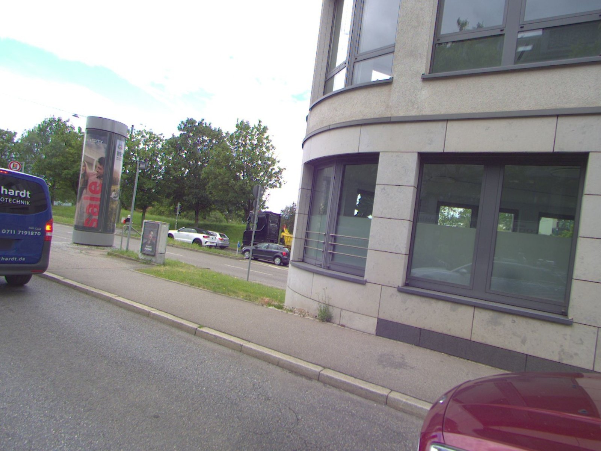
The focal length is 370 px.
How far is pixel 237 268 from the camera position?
21.6 metres

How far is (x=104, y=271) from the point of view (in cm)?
865

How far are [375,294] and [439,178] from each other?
3535 millimetres

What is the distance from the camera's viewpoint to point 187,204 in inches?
1603

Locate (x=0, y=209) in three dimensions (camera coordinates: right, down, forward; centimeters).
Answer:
(-446, -22, 570)

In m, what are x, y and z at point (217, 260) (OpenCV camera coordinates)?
(-5.19, 2.14, 23.57)

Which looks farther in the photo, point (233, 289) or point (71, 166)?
point (71, 166)

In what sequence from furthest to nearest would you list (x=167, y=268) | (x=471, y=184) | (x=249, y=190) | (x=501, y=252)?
(x=249, y=190)
(x=167, y=268)
(x=471, y=184)
(x=501, y=252)

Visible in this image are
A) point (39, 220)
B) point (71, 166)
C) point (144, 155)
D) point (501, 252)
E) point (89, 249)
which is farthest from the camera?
point (71, 166)

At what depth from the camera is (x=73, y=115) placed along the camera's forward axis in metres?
37.6

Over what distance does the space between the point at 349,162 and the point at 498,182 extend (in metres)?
2.45

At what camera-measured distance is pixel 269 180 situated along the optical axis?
35.4 meters

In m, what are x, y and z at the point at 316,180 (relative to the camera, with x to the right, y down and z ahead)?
(0.33, -0.90, 7.71)

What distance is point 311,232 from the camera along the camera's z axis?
24.7 feet

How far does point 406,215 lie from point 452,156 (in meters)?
1.06

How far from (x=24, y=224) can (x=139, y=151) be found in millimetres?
34771

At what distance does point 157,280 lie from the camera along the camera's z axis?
330 inches

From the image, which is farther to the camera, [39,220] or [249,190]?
[249,190]

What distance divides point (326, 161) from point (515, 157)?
3280mm

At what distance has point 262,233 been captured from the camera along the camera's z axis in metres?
30.2

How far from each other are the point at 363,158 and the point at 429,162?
1.14 m

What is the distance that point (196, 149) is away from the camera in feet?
136

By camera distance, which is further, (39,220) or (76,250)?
(76,250)
